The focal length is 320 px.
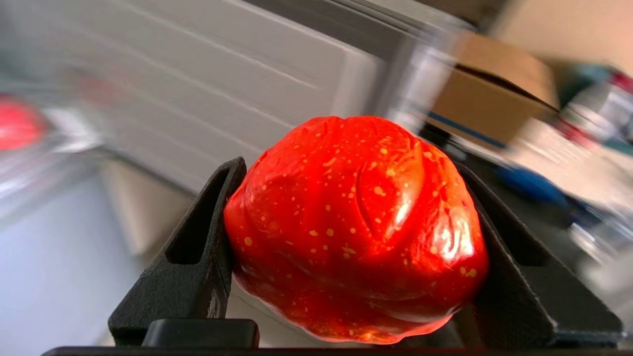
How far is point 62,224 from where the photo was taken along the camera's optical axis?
659 millimetres

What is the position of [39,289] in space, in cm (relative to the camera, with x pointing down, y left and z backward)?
(24.0, 58.4, -67.1)

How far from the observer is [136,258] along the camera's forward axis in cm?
94.9

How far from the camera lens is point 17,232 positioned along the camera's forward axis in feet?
1.89

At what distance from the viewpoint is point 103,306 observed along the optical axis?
884mm

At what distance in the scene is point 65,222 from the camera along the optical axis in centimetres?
66.2

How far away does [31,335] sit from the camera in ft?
2.29

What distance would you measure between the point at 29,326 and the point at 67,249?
176mm

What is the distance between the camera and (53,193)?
611 millimetres

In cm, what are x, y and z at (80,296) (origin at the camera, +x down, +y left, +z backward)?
(29.9, 58.9, -79.0)

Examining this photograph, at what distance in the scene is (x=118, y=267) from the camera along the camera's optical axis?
0.88 m

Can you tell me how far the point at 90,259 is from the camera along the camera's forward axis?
771 millimetres

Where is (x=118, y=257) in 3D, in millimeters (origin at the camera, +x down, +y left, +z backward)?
(223, 542, -869)
